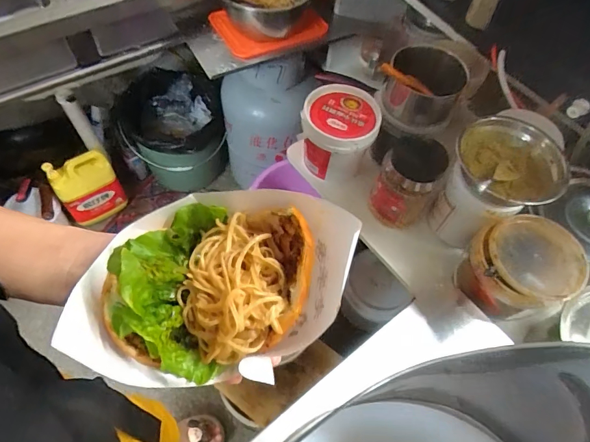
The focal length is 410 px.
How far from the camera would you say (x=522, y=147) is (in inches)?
24.23

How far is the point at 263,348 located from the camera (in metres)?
0.242

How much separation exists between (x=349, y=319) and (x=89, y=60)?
97.6cm

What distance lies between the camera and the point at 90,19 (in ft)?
3.620

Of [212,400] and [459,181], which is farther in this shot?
[212,400]

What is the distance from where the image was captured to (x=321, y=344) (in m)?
1.083

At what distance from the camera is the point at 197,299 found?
0.804 feet

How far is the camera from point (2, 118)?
137.2 cm

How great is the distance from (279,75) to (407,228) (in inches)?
22.48

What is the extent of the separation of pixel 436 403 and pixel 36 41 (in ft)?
3.860

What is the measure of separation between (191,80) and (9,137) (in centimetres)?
67.9

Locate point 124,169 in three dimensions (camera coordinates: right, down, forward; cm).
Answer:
(-63.5, -19.0, 152.2)

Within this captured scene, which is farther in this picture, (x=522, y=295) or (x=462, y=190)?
(x=462, y=190)

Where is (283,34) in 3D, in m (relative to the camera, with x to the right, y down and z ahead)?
(-0.028, -0.463, 1.012)

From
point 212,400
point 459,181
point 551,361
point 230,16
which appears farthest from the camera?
point 212,400

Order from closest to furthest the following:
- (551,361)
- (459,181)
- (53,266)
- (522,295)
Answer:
(53,266), (551,361), (522,295), (459,181)

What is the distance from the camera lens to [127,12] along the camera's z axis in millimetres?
1079

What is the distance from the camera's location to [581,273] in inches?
22.27

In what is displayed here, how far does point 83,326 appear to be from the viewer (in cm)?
23.4

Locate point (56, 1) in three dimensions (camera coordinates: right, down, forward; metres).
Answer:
(-0.548, -0.503, 0.938)

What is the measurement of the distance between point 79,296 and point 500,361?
0.478 m

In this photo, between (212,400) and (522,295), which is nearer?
(522,295)

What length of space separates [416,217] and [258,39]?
60.4cm
